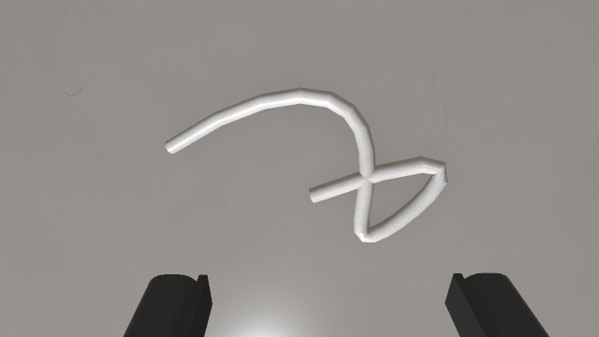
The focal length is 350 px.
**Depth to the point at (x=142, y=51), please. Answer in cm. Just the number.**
16.1

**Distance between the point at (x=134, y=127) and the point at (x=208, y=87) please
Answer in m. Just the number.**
0.045

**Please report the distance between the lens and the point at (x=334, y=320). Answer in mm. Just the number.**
170

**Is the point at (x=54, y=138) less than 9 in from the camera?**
Yep.

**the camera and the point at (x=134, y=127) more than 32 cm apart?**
Nope.

